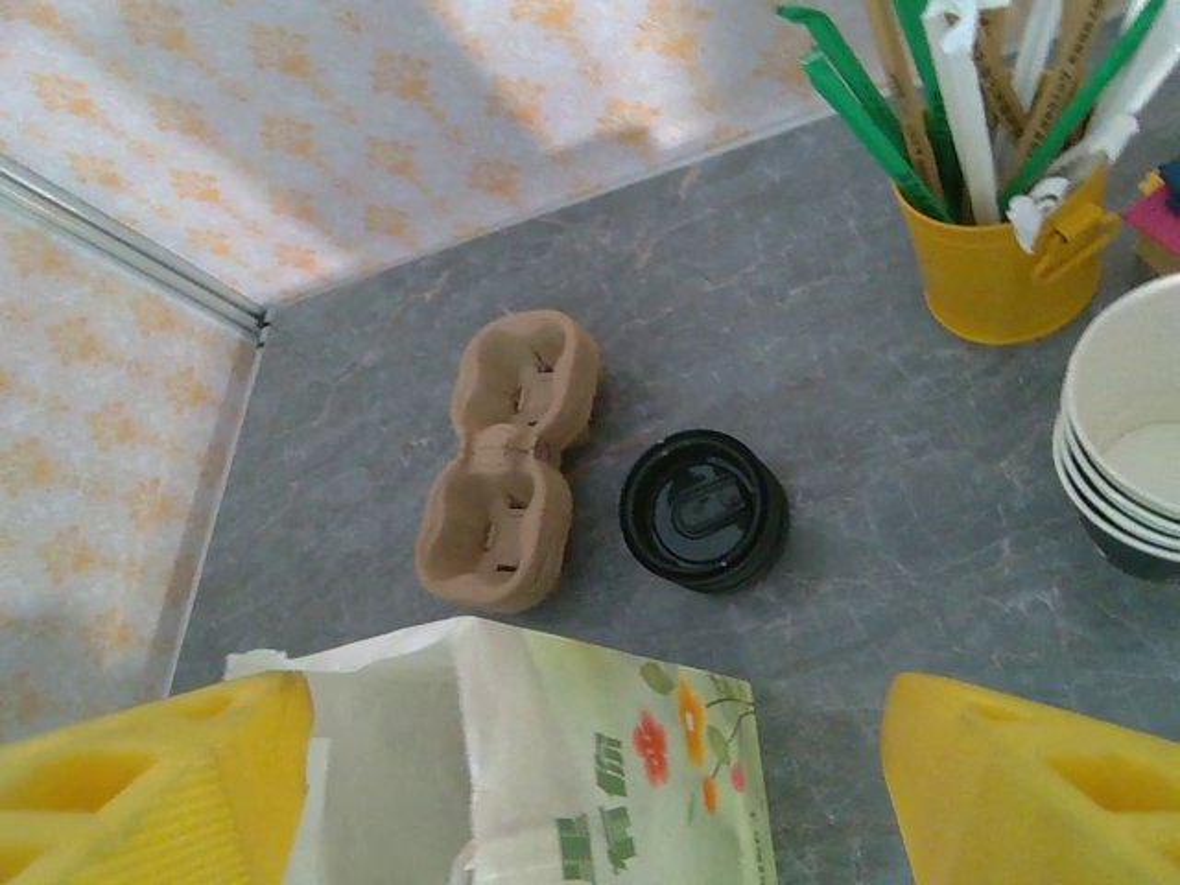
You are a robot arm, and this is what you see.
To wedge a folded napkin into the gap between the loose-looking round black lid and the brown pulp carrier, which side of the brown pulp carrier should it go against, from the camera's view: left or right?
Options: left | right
right
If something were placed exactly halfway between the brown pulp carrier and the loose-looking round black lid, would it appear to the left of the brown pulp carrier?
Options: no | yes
no
